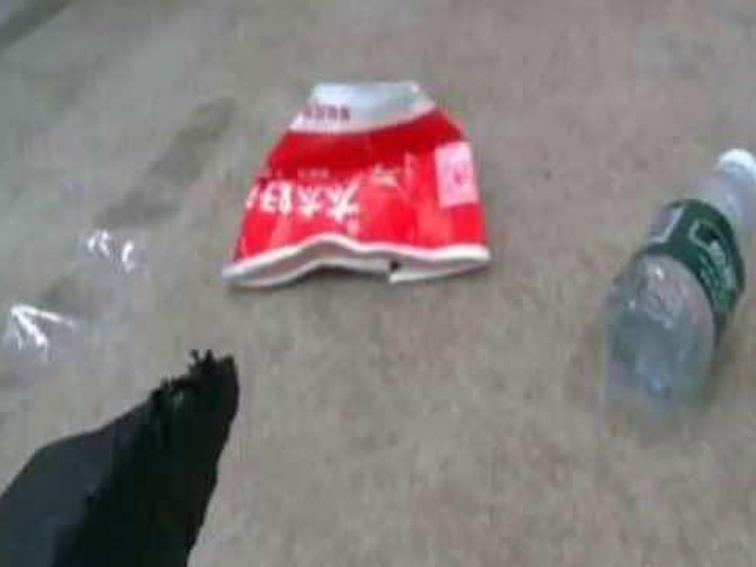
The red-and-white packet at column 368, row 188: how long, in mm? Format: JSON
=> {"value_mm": 147}
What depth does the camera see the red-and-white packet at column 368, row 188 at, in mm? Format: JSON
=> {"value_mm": 487}
